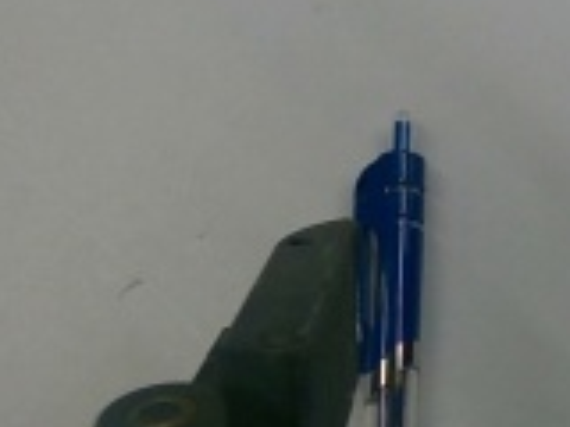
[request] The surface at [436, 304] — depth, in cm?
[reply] 17.2 centimeters
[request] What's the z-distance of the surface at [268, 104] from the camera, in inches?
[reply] 7.6 inches
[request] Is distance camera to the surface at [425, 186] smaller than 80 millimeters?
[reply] No
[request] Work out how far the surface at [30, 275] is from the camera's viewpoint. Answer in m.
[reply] 0.185 meters
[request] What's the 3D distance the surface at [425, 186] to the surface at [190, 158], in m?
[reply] 0.056 meters
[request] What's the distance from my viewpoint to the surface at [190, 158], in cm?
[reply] 19.0 centimeters
